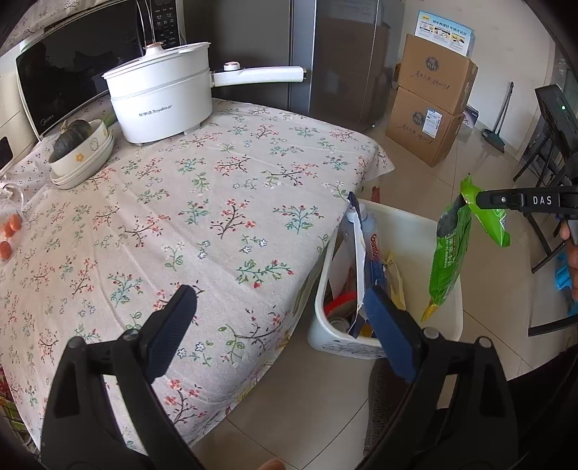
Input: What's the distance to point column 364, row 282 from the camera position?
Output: around 0.229 m
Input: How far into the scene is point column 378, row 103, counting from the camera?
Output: around 0.926 m
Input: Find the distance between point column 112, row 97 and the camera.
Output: around 0.285 m
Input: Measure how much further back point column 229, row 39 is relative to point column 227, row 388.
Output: around 0.342 m
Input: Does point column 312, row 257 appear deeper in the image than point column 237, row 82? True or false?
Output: false
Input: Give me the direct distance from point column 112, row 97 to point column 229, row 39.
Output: around 0.436 m
